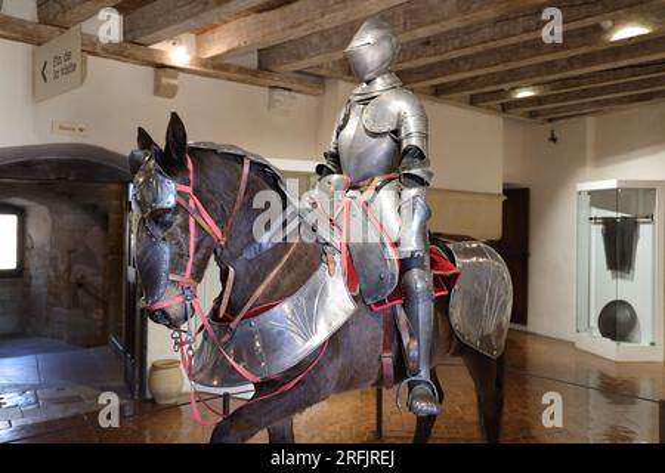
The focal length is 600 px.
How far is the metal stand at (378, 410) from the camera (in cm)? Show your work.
Edge pixels: (378, 387), (378, 440)
True size ≈ 35.1 cm
Apparent size = 440 − 387 = 53 px
Distance = focal length × true size ÷ apparent size = 600 × 35.1 ÷ 53 = 397.4 cm
